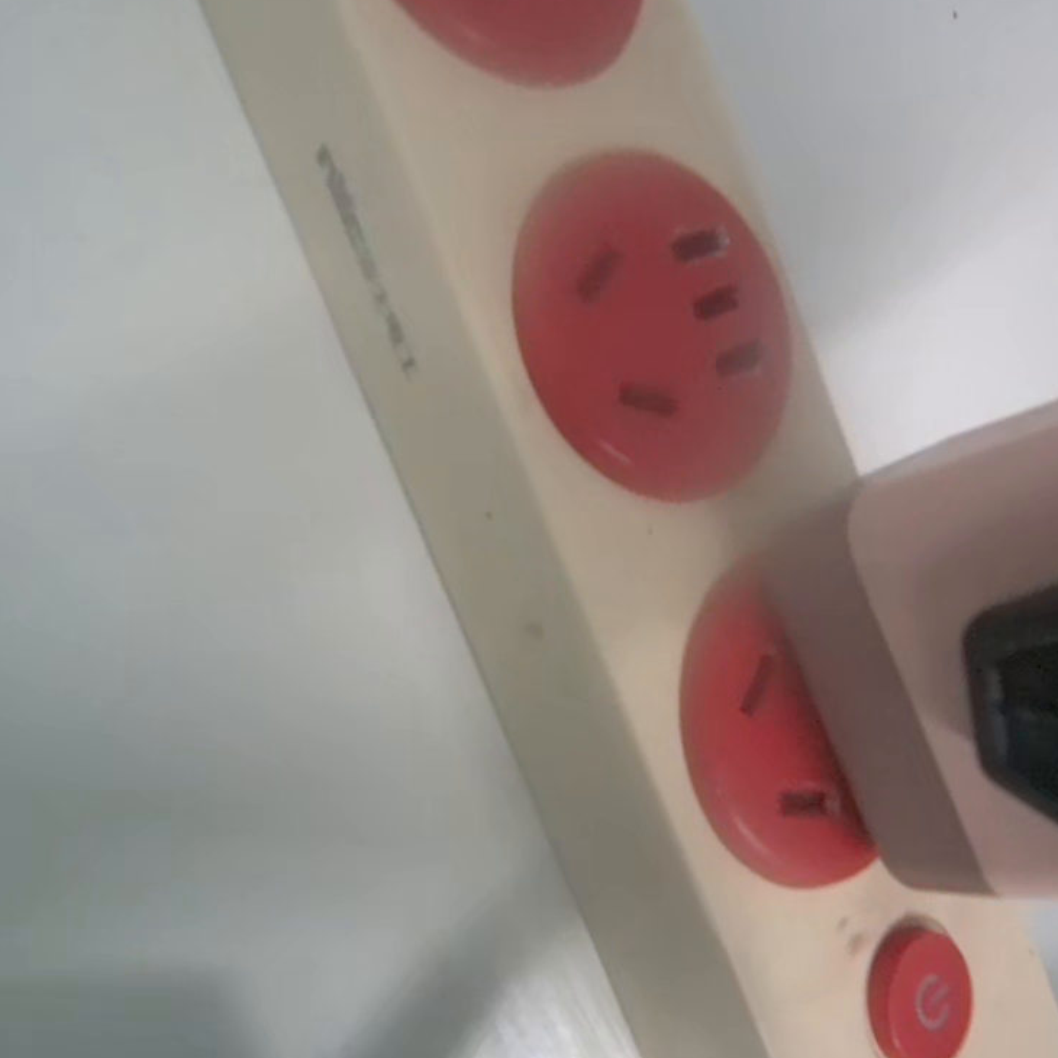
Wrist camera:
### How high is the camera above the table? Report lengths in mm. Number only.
114

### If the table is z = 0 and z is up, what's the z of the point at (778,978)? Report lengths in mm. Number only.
28

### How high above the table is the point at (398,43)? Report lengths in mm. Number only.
28

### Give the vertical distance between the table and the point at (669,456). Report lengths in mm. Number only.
30

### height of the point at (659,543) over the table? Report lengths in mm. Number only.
28

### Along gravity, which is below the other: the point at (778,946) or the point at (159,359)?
point at (159,359)

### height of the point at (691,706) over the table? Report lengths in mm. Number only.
29

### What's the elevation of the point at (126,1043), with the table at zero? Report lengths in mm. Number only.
0

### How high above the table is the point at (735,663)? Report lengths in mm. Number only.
30

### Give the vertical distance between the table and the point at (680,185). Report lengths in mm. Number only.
30

